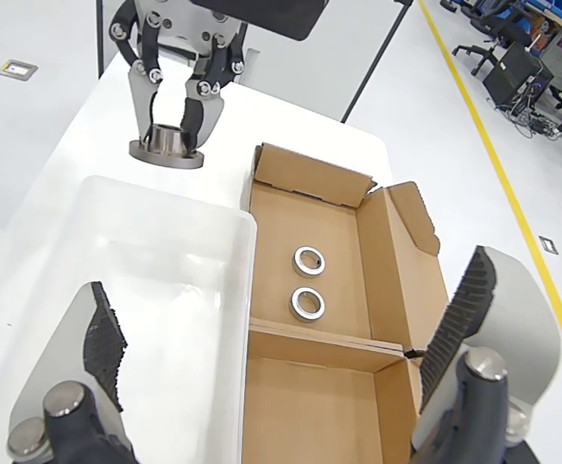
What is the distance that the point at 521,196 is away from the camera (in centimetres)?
244.9

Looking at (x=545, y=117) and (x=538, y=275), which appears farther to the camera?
(x=545, y=117)

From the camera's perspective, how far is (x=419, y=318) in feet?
1.68

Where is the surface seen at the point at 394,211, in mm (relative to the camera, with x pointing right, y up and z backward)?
(193, 36, -643)

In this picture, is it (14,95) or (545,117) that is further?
(545,117)

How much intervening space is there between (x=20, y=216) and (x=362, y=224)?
0.50 meters

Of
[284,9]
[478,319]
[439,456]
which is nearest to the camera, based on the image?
[439,456]

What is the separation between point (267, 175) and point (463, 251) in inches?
62.66

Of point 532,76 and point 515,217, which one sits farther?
point 532,76

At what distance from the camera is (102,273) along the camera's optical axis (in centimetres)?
44.8

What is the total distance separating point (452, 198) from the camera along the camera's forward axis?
7.062 feet

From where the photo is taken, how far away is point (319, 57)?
1045 mm

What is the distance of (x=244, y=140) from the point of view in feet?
2.31

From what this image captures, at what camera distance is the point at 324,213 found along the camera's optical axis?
0.65 metres

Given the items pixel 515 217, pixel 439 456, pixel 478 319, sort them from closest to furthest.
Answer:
pixel 439 456 → pixel 478 319 → pixel 515 217

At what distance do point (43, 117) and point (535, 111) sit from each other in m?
4.15

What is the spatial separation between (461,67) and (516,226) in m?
2.21

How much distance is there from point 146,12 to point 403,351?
0.43 meters

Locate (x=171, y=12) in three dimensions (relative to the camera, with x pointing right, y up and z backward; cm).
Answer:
(-7.2, 14.1, -24.7)

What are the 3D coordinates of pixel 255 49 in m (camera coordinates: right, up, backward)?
(-0.079, 0.505, -1.055)

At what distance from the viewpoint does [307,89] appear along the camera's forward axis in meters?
1.11

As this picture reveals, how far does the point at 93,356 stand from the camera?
92 millimetres

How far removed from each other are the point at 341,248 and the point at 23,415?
0.56 m
